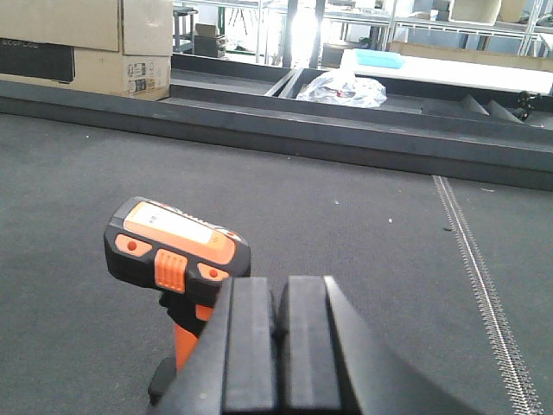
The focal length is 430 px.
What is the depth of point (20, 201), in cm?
67.0
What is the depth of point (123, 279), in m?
0.297
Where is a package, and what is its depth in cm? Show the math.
Position in the image: (339, 86)
Edge pixels: (310, 83), (385, 92)
Apparent size = √((385 − 310)² + (92 − 83)²) = 76 px
Real size ≈ 28.1 cm
Depth = focal length × real size ÷ apparent size = 430 × 28.1 ÷ 76 = 159.0 cm
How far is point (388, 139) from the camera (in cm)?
85.0
